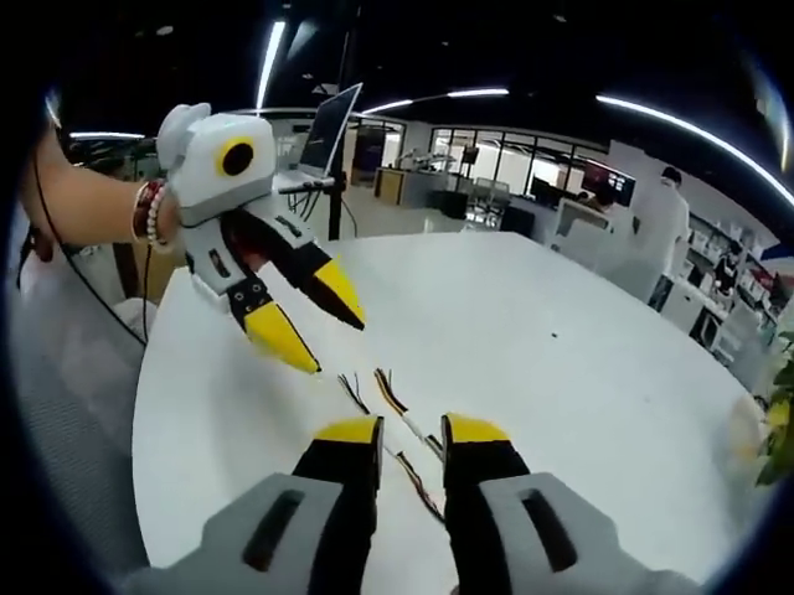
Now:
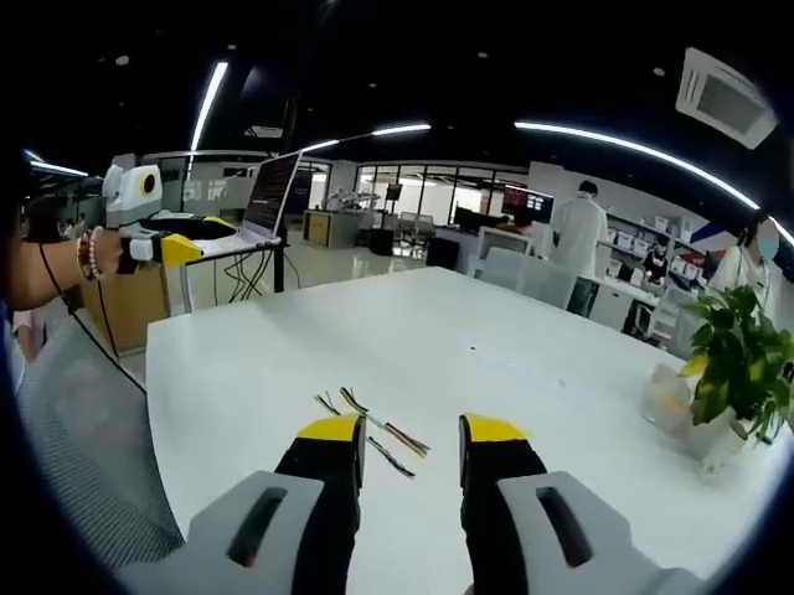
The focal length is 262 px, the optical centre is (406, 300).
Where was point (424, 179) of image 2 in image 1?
[502, 146]
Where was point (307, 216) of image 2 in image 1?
[379, 173]
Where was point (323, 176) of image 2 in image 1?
[397, 136]
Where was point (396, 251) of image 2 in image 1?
[469, 215]
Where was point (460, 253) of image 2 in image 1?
[536, 226]
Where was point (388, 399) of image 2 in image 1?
[437, 395]
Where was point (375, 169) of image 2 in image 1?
[451, 132]
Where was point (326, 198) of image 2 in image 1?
[400, 157]
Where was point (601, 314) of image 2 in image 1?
[671, 316]
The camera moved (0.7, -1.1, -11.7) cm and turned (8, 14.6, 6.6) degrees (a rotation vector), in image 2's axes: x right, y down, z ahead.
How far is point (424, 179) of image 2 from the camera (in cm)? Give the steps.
Same point in image 1: (502, 146)
Lens distortion: too large to triangulate
Depth ≈ 570.5 cm
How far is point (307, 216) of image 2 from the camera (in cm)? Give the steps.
Same point in image 1: (379, 173)
Lens distortion: too large to triangulate
Depth ≈ 519.6 cm
